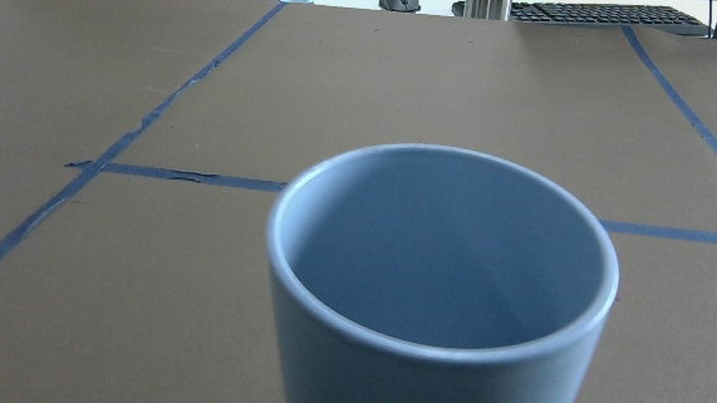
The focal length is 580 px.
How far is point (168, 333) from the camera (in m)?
0.237
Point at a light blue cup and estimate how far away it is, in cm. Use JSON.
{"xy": [446, 281], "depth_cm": 18.1}
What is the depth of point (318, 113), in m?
0.433
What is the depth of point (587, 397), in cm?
22.1
